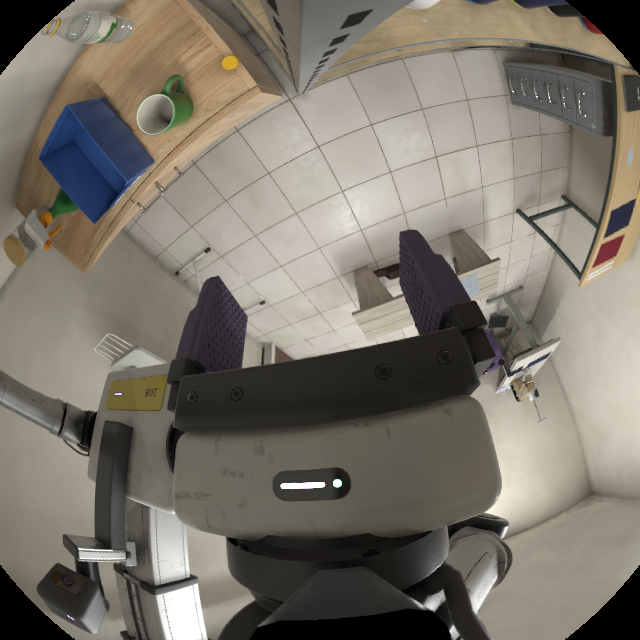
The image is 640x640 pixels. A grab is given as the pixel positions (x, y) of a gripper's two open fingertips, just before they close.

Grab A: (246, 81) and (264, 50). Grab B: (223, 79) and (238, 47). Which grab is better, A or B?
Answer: B

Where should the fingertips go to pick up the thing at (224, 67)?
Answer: [[222, 74], [239, 51]]

